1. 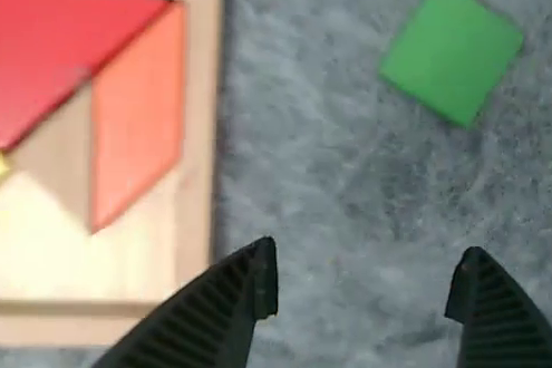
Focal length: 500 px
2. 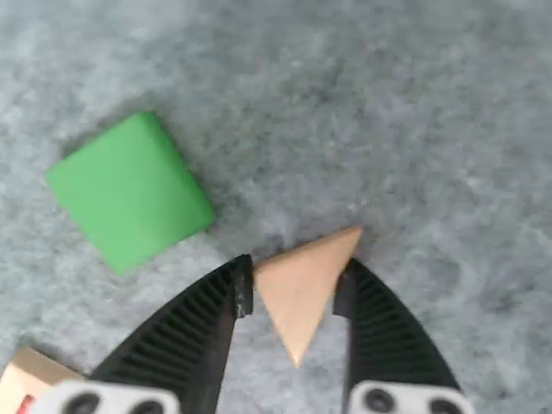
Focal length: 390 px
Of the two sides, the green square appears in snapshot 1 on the right.
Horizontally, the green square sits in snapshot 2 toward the left.
